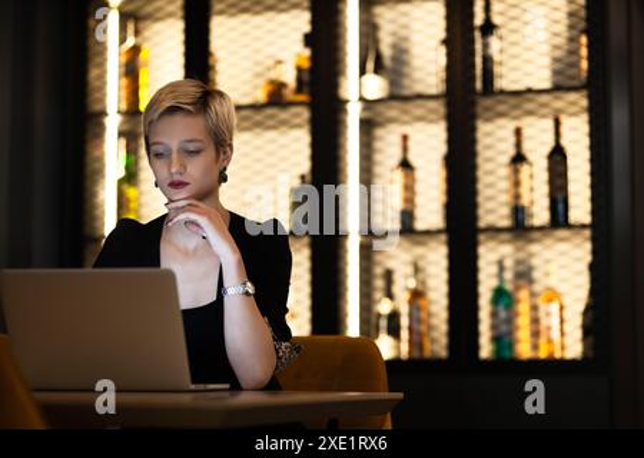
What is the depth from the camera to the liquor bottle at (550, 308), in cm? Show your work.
Edges: (549, 270), (548, 358)
Real size parallel to the image plane ≈ 27.5 cm
Size in pixels = sqrt((549 - 548)^2 + (358 - 270)^2) = 88 px
Focal length ≈ 1160 px
Distance from the camera = focal length * real size / size in pixels = 1160 * 27.5 / 88 = 362.5 cm
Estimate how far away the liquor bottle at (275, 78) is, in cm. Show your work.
Edges: (275, 59), (275, 103)
Real size parallel to the image plane ≈ 14.8 cm
Size in pixels = 103 - 59 = 44 px
Distance from the camera = focal length * real size / size in pixels = 1160 * 14.8 / 44 = 390.2 cm
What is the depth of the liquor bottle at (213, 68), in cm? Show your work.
Edges: (212, 51), (212, 86)
Real size parallel to the image plane ≈ 11.8 cm
Size in pixels = 86 - 51 = 35 px
Distance from the camera = focal length * real size / size in pixels = 1160 * 11.8 / 35 = 391.1 cm
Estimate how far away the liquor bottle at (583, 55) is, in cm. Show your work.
Edges: (583, 29), (583, 81)
Real size parallel to the image plane ≈ 16.4 cm
Size in pixels = 81 - 29 = 52 px
Distance from the camera = focal length * real size / size in pixels = 1160 * 16.4 / 52 = 365.8 cm
